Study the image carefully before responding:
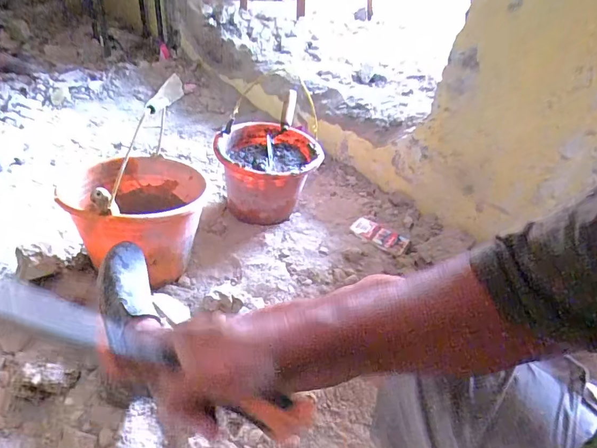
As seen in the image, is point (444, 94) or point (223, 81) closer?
point (444, 94)

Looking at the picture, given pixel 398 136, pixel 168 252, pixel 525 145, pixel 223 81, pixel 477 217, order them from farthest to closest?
pixel 223 81, pixel 398 136, pixel 477 217, pixel 525 145, pixel 168 252

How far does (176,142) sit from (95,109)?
46.0 centimetres

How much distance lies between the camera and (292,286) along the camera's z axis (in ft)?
3.139

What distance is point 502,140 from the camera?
991 mm

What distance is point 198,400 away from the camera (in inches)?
12.38

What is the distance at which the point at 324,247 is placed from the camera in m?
1.071

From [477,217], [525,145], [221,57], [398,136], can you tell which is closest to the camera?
[525,145]

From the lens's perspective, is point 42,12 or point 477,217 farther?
point 42,12

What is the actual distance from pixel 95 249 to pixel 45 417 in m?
0.309

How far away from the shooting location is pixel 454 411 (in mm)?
455

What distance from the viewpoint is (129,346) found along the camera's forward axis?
2.128ft

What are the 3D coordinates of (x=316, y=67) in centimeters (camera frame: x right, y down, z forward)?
(6.7, -61.8, 169.0)

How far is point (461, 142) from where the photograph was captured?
1.063 m

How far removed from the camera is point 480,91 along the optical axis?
0.993 meters

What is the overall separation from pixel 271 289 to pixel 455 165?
55.3 cm

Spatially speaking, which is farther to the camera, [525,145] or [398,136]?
[398,136]

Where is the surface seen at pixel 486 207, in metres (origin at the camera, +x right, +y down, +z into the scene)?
(0.448, -0.039, 1.058)

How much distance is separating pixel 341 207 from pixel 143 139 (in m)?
0.726

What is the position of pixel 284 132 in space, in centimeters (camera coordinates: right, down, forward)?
(-4.2, -25.7, 119.4)

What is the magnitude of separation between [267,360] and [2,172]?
1.201 m

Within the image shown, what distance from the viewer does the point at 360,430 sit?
2.322ft

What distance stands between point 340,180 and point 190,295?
23.39 inches
